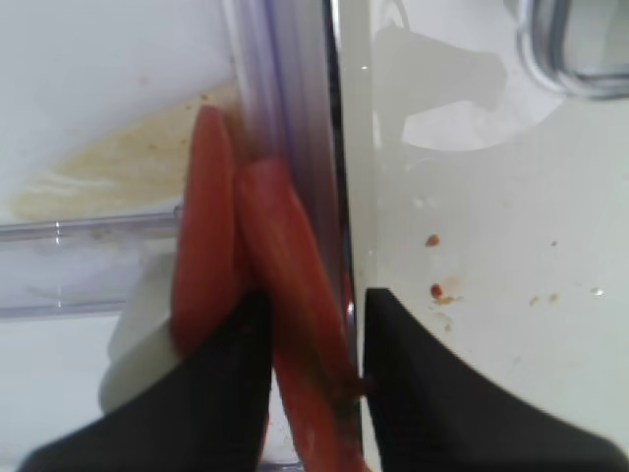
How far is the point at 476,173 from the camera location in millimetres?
130

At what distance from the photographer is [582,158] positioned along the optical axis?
128mm

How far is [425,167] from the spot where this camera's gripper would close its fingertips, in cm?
5.0

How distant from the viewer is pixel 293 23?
11.0 cm

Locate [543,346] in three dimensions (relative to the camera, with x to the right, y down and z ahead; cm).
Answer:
(7.8, 4.6, 16.7)

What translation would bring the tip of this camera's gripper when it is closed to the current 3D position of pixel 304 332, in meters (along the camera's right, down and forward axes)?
(-0.003, -0.003, -0.020)

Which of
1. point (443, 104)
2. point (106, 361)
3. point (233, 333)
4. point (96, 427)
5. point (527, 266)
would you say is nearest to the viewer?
point (96, 427)

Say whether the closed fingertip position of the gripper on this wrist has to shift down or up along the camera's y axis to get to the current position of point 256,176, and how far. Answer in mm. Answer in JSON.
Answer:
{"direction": "up", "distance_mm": 35}

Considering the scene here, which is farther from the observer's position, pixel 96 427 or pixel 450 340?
pixel 450 340

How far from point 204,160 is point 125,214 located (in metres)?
0.05

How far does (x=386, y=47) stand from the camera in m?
0.11

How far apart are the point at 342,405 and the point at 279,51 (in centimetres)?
8.1

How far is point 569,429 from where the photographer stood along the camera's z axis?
0.199ft

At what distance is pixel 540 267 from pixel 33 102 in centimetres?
14.8

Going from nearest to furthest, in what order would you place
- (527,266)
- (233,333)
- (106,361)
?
(233,333) < (527,266) < (106,361)

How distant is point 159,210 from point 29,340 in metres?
0.08

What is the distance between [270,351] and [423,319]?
0.07m

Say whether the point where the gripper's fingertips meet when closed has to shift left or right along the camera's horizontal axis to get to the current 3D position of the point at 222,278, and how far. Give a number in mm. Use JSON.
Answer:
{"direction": "left", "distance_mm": 20}

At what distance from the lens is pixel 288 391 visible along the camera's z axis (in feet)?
0.38

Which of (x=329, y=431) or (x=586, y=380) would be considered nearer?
(x=329, y=431)

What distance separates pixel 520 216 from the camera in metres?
0.14

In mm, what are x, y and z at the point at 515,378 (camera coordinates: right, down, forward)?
(72, 60, 176)

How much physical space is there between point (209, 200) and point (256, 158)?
3.3cm

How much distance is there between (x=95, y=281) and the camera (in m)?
0.15

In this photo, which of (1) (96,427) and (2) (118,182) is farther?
(2) (118,182)

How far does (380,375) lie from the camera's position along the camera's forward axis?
0.10 m

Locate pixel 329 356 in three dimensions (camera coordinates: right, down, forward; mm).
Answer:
(3, 30, 100)
